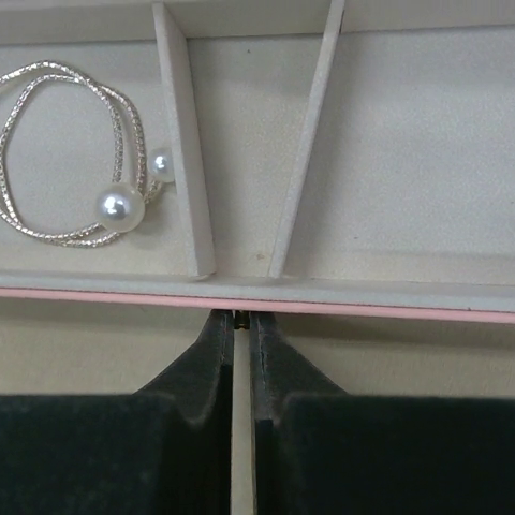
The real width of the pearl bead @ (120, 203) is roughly 1.4 cm.
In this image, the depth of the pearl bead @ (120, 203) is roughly 14.2 cm.
